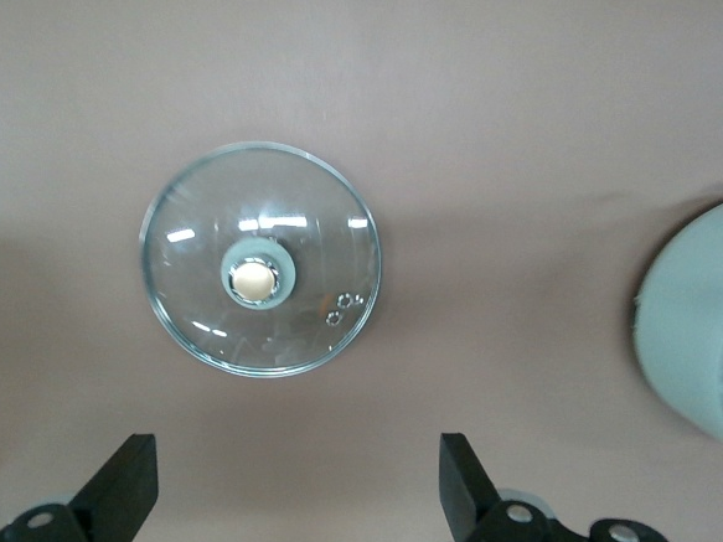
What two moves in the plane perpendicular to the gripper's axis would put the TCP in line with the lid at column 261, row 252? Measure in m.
0.054 m left and 0.048 m up

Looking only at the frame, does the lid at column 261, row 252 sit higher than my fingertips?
Yes

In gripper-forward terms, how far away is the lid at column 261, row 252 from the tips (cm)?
Around 28.5 cm

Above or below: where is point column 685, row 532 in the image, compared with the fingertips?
Below

